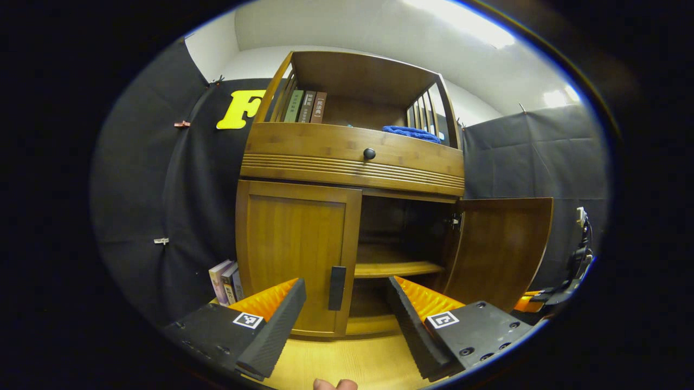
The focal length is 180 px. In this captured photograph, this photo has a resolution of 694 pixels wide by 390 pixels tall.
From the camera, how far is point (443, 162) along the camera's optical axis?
1.317 feet

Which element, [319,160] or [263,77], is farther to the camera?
[263,77]

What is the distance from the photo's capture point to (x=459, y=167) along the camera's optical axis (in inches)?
16.00

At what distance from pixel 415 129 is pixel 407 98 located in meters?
0.390

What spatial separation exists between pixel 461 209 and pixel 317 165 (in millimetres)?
397

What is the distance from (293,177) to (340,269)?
24.5cm

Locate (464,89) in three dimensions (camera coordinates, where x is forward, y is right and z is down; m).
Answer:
(1.265, 1.364, -1.424)

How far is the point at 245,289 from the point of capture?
0.337m

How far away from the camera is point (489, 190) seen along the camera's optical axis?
92.5 centimetres

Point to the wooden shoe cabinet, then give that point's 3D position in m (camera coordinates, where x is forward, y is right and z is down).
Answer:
[352, 156], at (0.377, 0.014, -0.104)

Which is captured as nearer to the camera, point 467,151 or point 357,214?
point 357,214

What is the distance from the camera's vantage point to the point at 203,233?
69.4 cm

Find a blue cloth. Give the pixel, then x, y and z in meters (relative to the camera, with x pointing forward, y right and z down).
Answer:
(410,132), at (0.492, 0.205, -0.235)

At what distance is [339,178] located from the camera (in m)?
0.372

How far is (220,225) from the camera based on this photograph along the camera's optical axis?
73.2 cm

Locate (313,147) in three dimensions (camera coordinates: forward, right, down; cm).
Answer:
(36.8, -7.5, -12.8)

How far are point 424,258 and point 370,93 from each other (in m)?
0.852

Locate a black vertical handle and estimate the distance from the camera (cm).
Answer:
(336,287), 33.5 cm

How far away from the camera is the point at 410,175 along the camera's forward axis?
0.389 m

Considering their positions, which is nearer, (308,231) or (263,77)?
(308,231)
